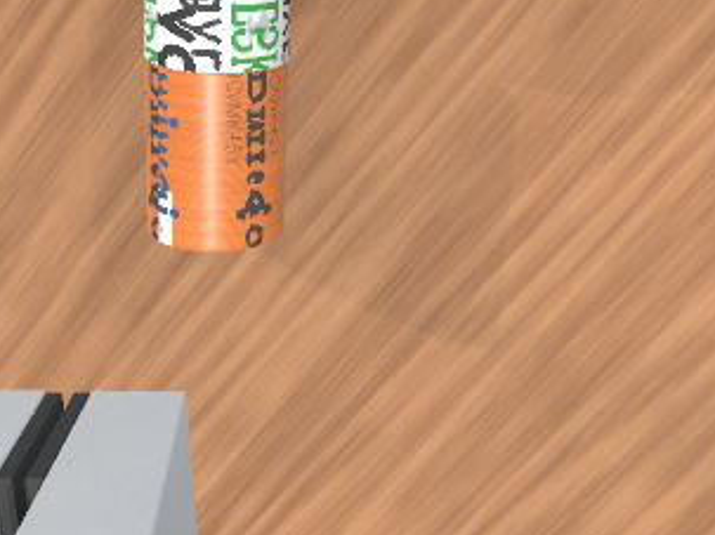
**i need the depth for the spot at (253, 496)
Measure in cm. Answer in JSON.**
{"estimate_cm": 26.6}

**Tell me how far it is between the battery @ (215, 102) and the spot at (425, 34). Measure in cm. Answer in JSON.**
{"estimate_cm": 4.4}

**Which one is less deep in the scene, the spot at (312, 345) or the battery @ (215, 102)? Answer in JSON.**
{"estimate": "battery @ (215, 102)"}

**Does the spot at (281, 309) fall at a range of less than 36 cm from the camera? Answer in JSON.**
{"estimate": true}

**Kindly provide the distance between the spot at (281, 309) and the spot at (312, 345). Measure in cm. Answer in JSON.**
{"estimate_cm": 1.0}

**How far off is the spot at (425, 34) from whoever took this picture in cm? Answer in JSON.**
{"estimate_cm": 22.2}

